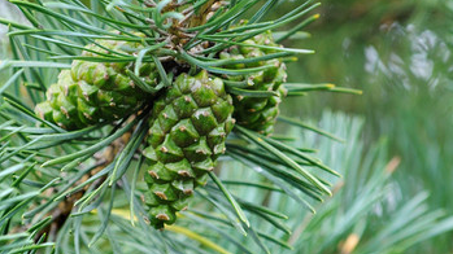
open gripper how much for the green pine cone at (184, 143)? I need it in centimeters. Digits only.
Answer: 2.0
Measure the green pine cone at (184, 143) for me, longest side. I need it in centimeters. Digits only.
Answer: 4.3
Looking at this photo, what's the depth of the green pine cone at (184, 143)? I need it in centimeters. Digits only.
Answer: 32.2
